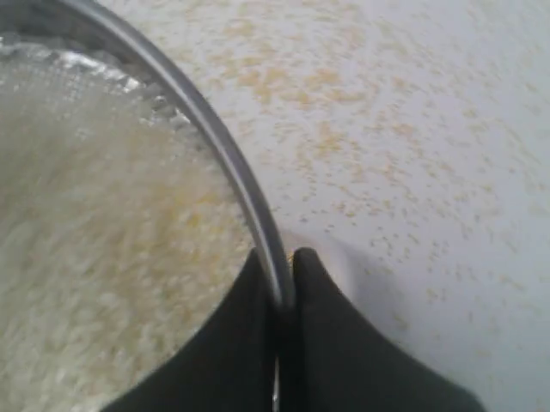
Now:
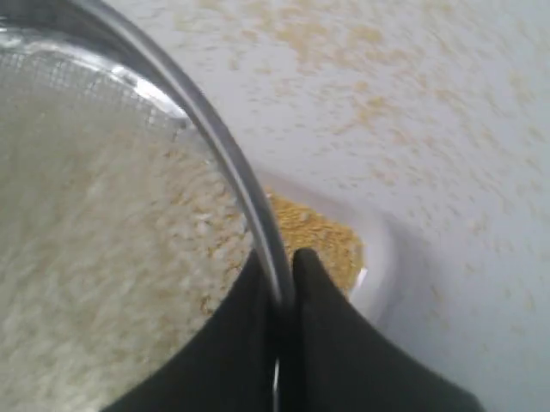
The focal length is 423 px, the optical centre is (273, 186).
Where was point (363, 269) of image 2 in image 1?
hidden
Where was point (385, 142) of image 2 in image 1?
[342, 175]
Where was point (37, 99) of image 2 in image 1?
out of view
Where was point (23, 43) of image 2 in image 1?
out of view
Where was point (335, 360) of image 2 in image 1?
on the gripper
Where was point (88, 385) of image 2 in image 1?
out of view
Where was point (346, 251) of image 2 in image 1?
hidden
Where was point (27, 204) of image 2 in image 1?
out of view
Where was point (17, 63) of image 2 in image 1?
out of view
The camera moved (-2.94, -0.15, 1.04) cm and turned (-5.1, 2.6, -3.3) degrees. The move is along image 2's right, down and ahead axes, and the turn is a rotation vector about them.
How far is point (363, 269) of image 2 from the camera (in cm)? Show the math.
Same point in image 1: hidden, so can't triangulate
Estimated depth ~ 20.2 cm
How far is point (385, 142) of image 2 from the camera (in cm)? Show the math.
Same point in image 1: (342, 175)
Lens distortion: small
Corrected for the turn = (342, 175) rotated by (5.1, -2.6, 3.3) degrees = (324, 141)
Shift in x = 324 - 385 = -61 px
Pixels from centre = 324 - 273 = 51 px
Depth = (focal length * move right - pixels from centre * move ahead) / shift = (423 * (-2.94) - 51 * 1.04) / (-61) = (-1243.62 - 53.04) / (-61) = -1296.66 / (-61) = 21.3 cm
